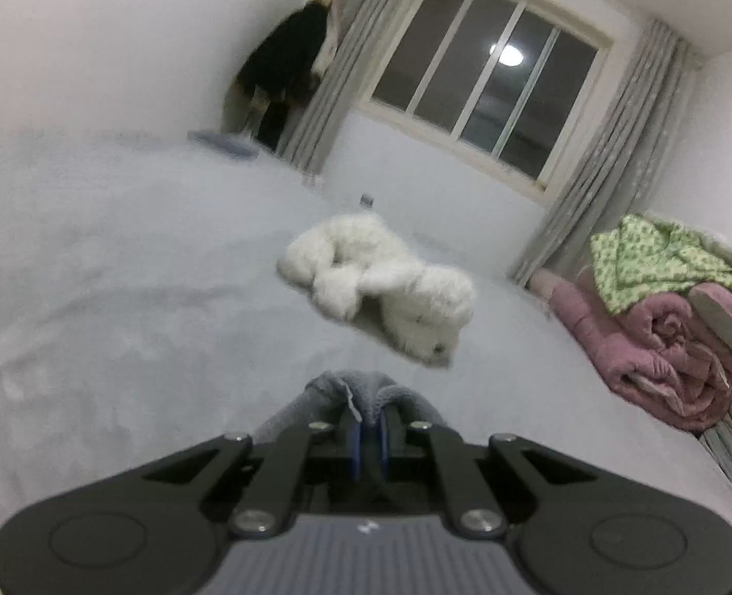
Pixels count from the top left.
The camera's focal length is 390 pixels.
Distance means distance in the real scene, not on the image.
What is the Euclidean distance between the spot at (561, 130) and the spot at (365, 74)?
1.31 metres.
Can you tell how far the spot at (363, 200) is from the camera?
2.41 metres.
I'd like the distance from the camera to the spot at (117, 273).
0.33 metres.
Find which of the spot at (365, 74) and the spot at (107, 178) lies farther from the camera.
The spot at (365, 74).
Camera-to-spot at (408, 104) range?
2.32 metres.
